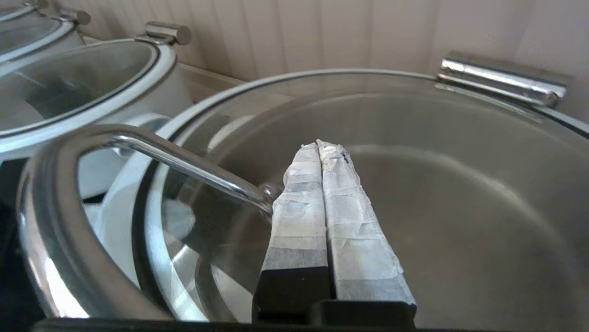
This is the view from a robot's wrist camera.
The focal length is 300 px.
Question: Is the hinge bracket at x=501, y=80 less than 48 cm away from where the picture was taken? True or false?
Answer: True.

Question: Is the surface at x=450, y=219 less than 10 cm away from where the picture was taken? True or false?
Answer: False.

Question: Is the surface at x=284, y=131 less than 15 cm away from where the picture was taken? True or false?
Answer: False.

